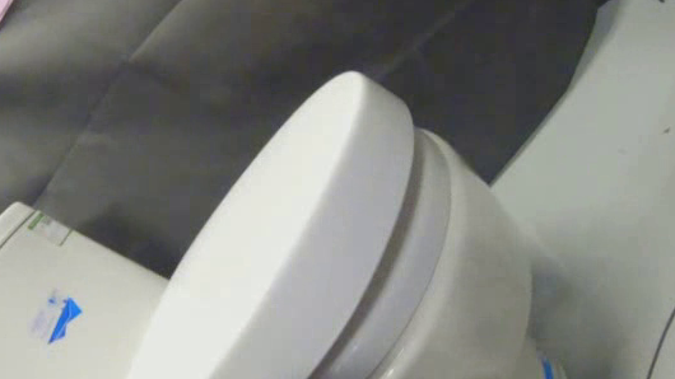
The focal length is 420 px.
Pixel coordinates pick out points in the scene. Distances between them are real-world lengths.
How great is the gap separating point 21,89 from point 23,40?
113mm

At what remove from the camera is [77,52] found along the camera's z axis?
0.59 m

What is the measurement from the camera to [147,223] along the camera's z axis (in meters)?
0.74

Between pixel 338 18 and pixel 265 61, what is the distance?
14.3 centimetres

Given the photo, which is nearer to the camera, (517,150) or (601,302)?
(601,302)

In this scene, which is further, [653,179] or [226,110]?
[226,110]

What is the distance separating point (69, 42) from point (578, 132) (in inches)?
36.44

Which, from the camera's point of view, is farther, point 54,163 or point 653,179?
point 54,163

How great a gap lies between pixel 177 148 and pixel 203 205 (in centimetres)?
13.3

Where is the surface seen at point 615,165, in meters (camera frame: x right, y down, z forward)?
(0.462, -0.069, 0.587)

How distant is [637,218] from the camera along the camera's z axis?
1.654 ft

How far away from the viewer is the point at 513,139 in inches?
29.86

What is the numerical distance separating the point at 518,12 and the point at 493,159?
0.34 meters

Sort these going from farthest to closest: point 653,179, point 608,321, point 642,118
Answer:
point 642,118, point 653,179, point 608,321

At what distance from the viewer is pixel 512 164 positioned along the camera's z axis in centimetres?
78.7

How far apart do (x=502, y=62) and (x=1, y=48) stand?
0.92 m

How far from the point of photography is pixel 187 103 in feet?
2.17

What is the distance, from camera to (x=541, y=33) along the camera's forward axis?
68.0 cm

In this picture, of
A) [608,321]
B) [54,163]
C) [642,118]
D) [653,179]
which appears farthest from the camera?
[54,163]

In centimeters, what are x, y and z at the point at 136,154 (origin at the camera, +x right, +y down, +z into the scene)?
(-35.3, -8.4, 68.8)

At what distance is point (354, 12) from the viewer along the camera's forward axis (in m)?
0.63

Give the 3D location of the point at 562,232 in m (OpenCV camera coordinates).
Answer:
(0.360, 0.062, 0.598)

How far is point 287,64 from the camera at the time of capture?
2.141 feet
